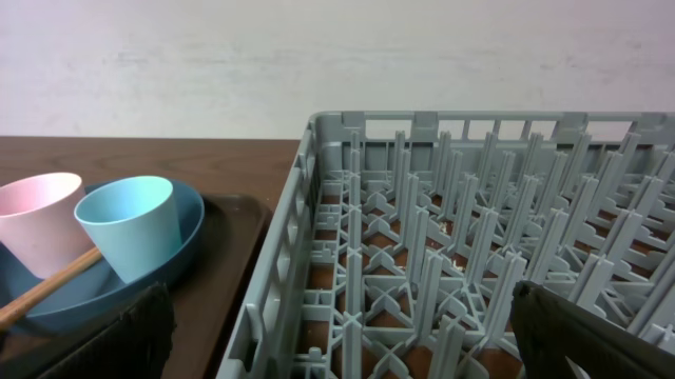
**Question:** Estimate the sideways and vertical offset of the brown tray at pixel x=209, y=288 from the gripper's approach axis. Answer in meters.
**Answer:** left 0.120 m, down 0.151 m

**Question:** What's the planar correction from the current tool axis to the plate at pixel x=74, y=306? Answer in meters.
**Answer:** left 0.186 m, down 0.106 m

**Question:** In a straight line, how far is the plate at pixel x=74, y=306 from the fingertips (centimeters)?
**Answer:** 24.2 cm

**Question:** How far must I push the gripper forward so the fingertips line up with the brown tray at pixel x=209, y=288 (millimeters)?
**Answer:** 183 mm

